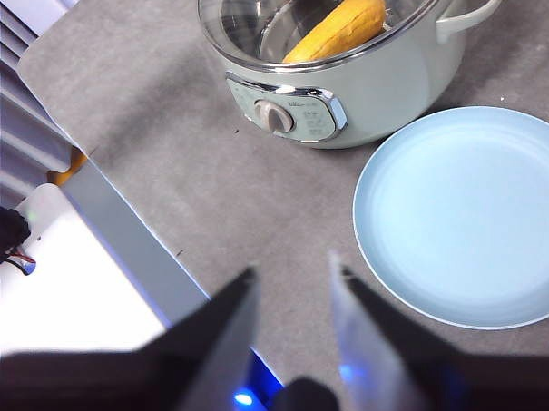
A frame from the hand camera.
1. Suppose the gripper grabbed at its current spot and missed the corn; from the camera's view, was the corn to the left or right of the miss?
right
2. Once the image is turned upside down by a half-turn rotation, is the lid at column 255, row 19 on the left or right of the corn?
right
3. During a right-to-left gripper sweep in the camera's view, is the lid reached after or before the gripper's present spot?
after
4. If the camera swivels sideways, in which direction, left or right, does the light-blue plate at column 466, row 204 get centred before it is lost?
right
